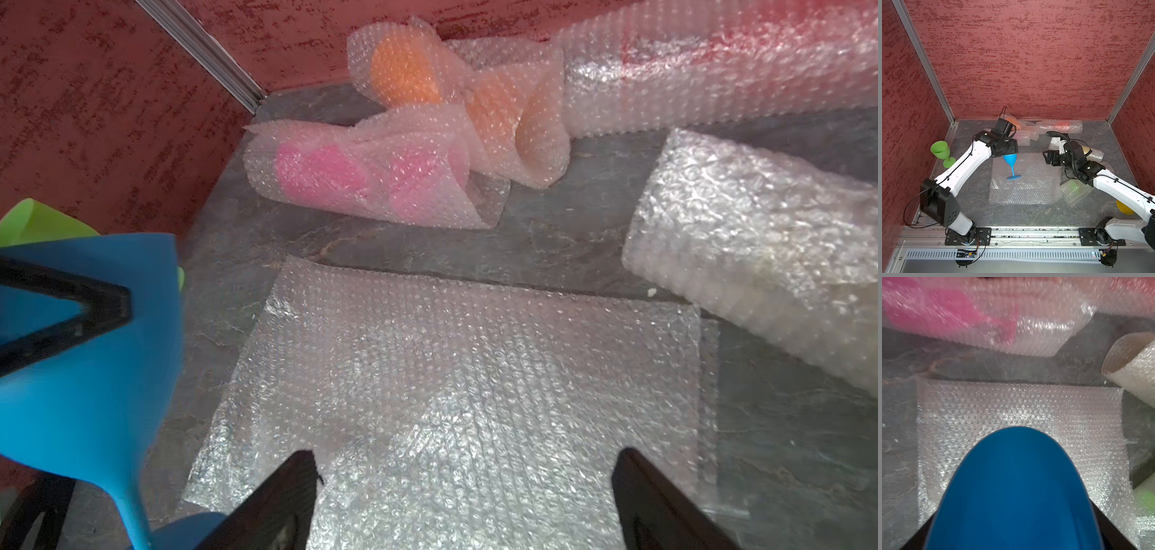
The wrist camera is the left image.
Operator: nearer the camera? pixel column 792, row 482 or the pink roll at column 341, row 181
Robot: Closer: pixel column 792, row 482
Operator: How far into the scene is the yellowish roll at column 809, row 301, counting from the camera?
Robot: It's 17.0 cm away.
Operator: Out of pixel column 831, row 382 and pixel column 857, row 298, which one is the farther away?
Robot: Pixel column 831, row 382 is farther.
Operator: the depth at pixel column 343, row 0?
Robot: It's roughly 48.9 cm from the lens.
